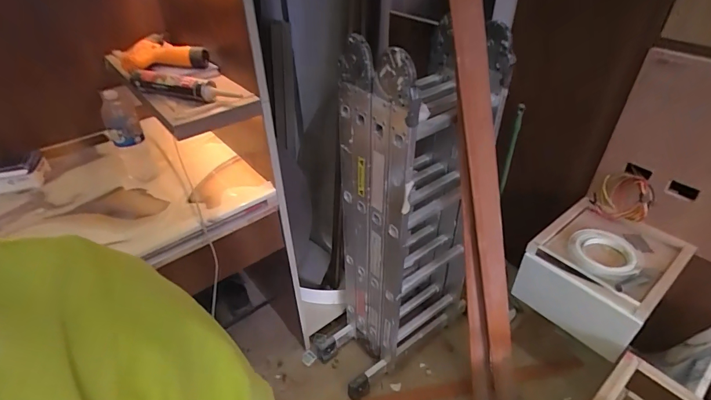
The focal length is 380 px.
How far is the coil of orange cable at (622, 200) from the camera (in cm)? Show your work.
Endpoints: (589, 198), (654, 198)
Physical span ~ 21.9 cm
Apparent span = 654 - 589 = 65 px
Distance from the camera = focal length * physical span / apparent span = 380 * 21.9 / 65 = 128.0 cm
